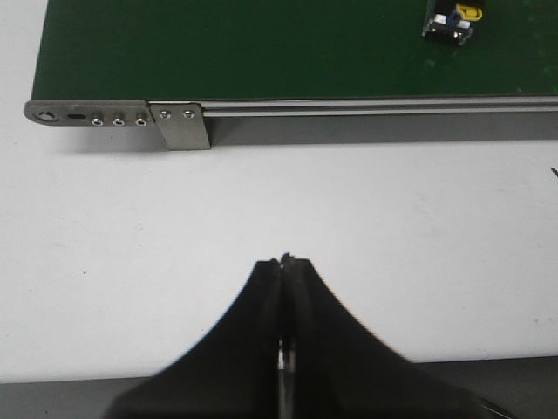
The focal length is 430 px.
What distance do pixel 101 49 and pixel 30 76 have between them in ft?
0.365

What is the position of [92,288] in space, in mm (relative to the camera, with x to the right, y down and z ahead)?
(-135, 71, 310)

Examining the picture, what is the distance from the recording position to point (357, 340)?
0.076 m

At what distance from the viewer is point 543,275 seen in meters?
0.325

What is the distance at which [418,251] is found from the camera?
328 millimetres

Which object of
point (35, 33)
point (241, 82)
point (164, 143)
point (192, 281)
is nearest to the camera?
point (241, 82)

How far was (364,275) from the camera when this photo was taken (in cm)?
32.0

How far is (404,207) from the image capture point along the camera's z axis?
340 mm

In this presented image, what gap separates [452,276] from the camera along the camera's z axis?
12.69 inches

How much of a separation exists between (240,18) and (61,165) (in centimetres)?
18.0

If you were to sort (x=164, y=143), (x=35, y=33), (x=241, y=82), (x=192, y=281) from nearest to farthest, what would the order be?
(x=241, y=82), (x=192, y=281), (x=164, y=143), (x=35, y=33)

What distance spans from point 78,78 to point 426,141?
270 mm

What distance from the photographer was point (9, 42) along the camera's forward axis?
376 millimetres

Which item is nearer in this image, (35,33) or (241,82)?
(241,82)

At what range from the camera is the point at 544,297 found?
0.320m

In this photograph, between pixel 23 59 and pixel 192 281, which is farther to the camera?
pixel 23 59

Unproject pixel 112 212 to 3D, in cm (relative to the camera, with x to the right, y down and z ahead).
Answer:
(-12.8, 1.7, 33.0)

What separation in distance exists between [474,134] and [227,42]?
0.218 meters

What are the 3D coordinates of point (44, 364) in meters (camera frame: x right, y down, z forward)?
(-0.160, 0.118, 0.292)

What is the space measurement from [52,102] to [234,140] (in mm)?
133

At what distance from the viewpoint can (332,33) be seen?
12.19 inches

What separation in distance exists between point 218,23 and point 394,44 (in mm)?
127

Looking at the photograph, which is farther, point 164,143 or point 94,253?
point 164,143
